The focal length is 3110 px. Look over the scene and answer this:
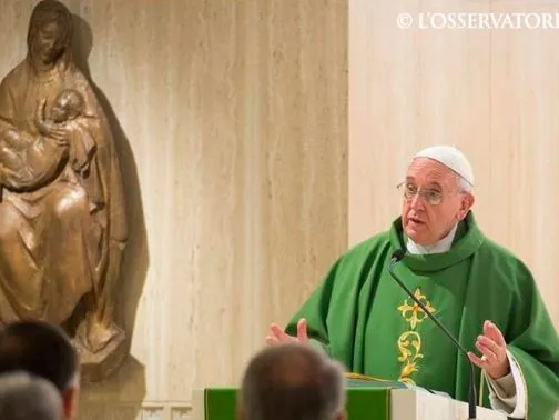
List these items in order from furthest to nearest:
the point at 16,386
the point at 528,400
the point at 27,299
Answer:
the point at 27,299
the point at 528,400
the point at 16,386

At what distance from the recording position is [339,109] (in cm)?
1583

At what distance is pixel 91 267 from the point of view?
612 inches

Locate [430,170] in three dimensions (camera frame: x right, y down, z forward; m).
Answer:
(0.57, -0.15, 11.62)

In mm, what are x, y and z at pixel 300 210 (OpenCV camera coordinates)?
(105, 3, 15836)

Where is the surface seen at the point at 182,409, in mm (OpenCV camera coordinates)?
(-499, 1025, 16003)

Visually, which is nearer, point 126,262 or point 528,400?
point 528,400

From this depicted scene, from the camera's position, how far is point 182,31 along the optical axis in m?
16.0

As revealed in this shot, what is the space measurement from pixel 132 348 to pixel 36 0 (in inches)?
73.6

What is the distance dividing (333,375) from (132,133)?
10.3 m

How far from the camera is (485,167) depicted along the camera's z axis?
1643 centimetres

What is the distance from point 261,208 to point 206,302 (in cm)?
57

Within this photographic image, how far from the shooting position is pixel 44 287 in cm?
1547

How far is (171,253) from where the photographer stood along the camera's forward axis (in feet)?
52.8

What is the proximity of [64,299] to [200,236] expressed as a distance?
950 millimetres

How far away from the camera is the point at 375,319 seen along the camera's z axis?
11.7 m

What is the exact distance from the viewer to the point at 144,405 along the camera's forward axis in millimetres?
15996

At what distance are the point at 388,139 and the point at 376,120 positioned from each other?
125 mm

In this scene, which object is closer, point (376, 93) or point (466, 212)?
point (466, 212)

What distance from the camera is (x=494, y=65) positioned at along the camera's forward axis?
1656 centimetres

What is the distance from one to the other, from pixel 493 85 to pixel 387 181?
2.91ft

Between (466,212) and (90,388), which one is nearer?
(466,212)

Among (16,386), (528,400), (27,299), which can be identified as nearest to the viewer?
(16,386)
